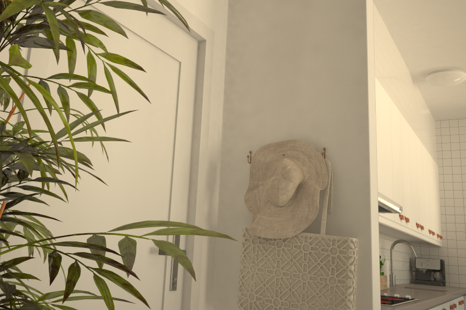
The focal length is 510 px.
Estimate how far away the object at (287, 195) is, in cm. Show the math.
Opposite edges: (285, 140), (285, 238)
Real span ≈ 37.2 cm
Span in pixels = 238 - 140 = 98 px
Depth = focal length · real span / span in pixels = 510 · 37.2 / 98 = 193.6 cm
